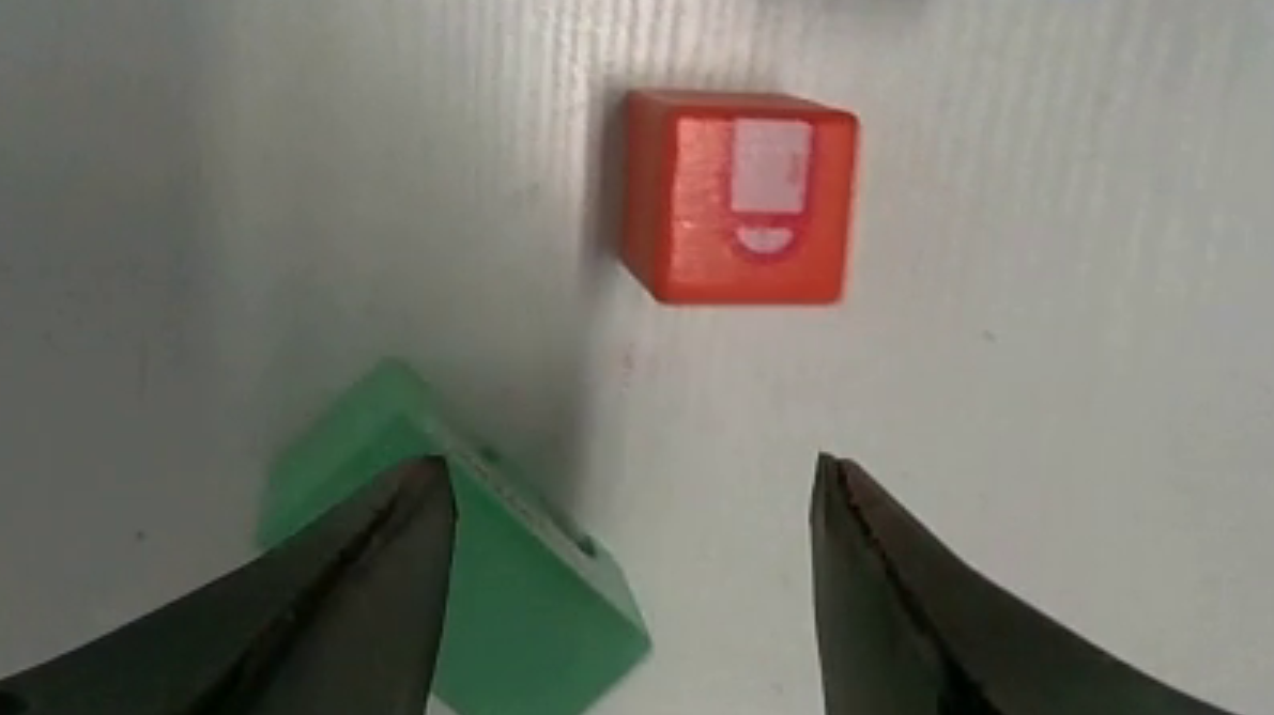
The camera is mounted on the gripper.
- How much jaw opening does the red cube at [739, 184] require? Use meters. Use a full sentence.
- Edge to edge, the red cube at [739, 184] spans 0.034 m.
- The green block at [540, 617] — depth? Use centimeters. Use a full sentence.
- The estimated depth of the green block at [540, 617] from the camera is 19.5 cm.
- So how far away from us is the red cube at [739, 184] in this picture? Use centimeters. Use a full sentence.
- The camera sees the red cube at [739, 184] at a depth of 18.4 cm.
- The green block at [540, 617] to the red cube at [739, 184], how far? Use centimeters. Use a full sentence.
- The distance from the green block at [540, 617] to the red cube at [739, 184] is 7.3 cm.
